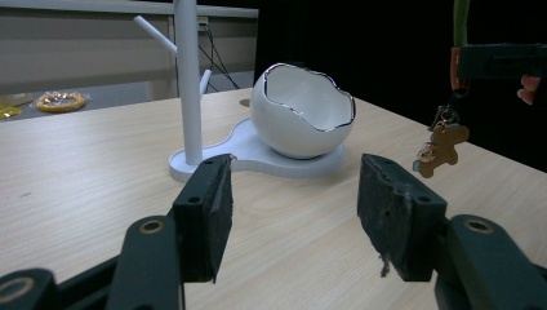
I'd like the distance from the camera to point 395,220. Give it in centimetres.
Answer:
7.7
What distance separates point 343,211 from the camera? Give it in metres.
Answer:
0.308
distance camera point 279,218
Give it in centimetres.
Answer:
28.6
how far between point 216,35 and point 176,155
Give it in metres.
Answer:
1.578
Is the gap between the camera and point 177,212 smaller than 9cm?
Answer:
yes
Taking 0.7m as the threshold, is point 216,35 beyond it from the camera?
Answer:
yes
